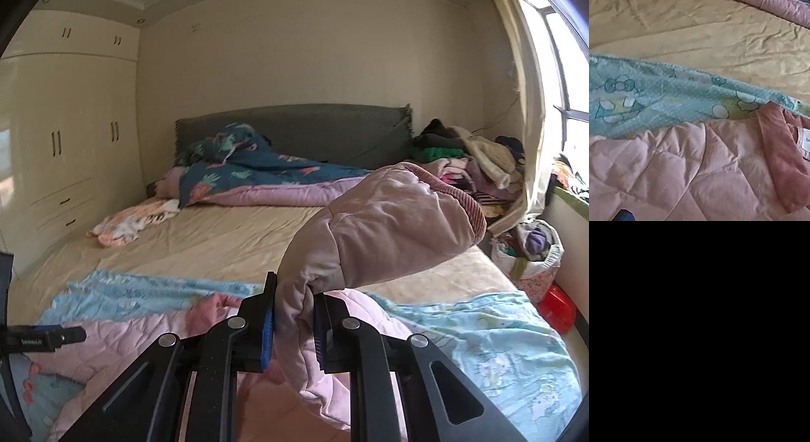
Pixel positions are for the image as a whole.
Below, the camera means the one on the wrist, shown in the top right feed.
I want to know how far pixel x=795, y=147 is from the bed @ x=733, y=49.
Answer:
36.1 cm.
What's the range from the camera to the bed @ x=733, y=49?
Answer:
61.6 cm.
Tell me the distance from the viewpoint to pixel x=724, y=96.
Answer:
41.5 cm.
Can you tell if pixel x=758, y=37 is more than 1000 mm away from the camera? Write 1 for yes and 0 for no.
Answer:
0
